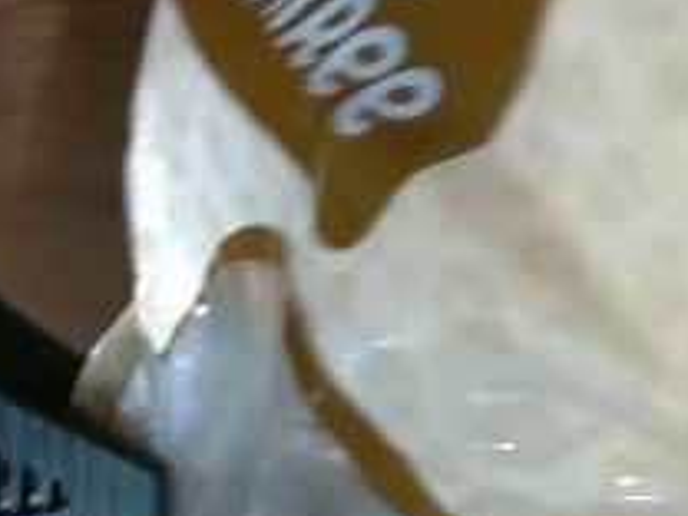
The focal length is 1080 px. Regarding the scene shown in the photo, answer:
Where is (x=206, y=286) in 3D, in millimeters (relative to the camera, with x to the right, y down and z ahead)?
(-20, 5, 166)

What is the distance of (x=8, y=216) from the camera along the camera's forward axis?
42.8cm

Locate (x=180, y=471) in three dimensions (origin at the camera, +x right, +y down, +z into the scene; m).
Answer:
(-0.024, 0.033, 0.166)

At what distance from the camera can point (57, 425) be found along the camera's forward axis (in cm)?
16.9

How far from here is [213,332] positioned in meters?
0.164

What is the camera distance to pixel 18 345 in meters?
0.180

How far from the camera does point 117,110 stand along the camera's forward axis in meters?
0.346

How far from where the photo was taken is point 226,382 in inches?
6.34

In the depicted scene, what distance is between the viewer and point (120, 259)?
1.176 ft

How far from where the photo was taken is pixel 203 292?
166 millimetres

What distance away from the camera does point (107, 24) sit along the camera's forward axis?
344mm
